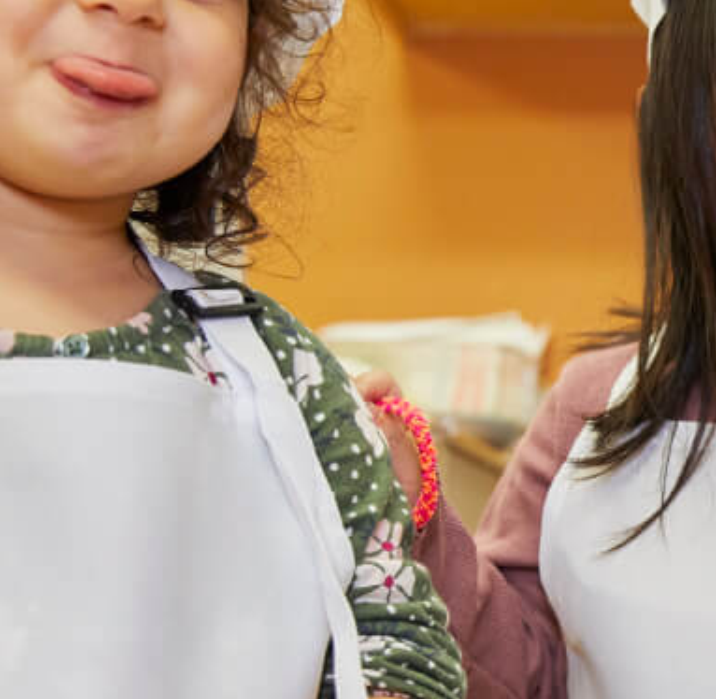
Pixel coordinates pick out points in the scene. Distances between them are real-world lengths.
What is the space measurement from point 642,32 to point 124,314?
1.44m

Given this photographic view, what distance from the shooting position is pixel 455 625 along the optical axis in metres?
0.90

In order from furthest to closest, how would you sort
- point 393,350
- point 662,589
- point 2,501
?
point 393,350, point 662,589, point 2,501

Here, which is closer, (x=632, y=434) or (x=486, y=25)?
(x=632, y=434)

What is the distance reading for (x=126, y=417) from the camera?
646mm

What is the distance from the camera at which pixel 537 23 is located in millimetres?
2040

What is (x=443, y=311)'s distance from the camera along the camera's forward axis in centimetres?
206

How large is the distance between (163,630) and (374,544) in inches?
4.9

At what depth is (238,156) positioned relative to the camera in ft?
2.70

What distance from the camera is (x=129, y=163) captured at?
670 mm

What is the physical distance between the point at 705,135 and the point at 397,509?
0.36 m

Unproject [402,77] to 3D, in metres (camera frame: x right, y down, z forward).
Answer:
(0.06, -0.37, 2.06)

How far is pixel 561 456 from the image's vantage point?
101 cm

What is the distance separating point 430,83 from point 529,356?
1.47 ft

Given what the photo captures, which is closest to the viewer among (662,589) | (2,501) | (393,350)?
(2,501)

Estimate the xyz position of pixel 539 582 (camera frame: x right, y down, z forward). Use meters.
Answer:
(0.12, 0.16, 1.00)

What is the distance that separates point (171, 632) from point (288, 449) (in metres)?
0.11

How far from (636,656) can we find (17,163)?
1.52 ft

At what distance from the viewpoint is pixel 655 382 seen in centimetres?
96

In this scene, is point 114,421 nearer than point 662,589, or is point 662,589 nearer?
point 114,421

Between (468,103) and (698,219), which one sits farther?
(468,103)

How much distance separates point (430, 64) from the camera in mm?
2063

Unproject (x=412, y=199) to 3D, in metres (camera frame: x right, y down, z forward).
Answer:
(0.08, -0.21, 2.07)
